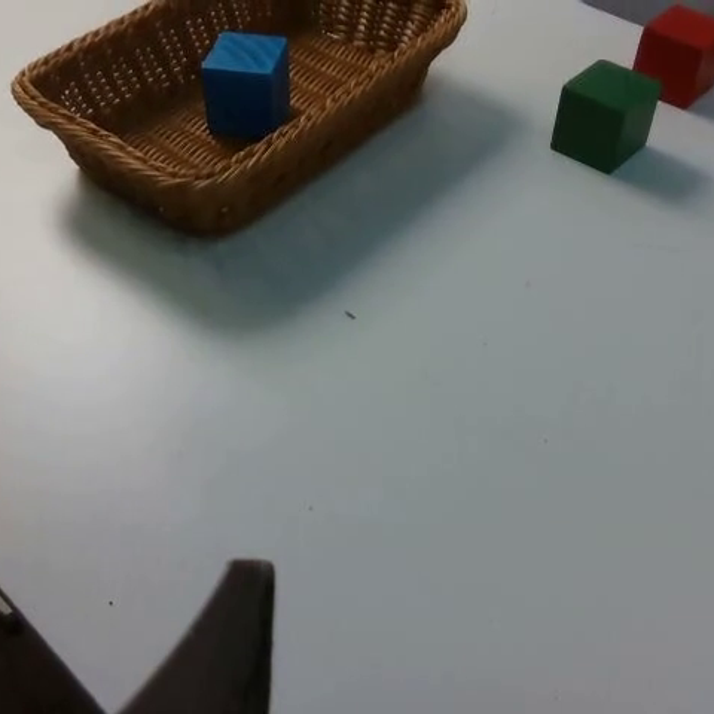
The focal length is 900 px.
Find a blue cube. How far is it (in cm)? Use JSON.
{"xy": [246, 82], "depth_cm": 61.9}
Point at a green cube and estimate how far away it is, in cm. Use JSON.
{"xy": [610, 103], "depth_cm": 60.7}
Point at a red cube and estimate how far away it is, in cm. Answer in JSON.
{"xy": [683, 48], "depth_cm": 66.4}
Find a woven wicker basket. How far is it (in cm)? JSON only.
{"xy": [118, 92], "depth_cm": 66.7}
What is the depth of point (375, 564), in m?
0.44
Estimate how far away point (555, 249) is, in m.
0.59
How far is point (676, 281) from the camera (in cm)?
56.5
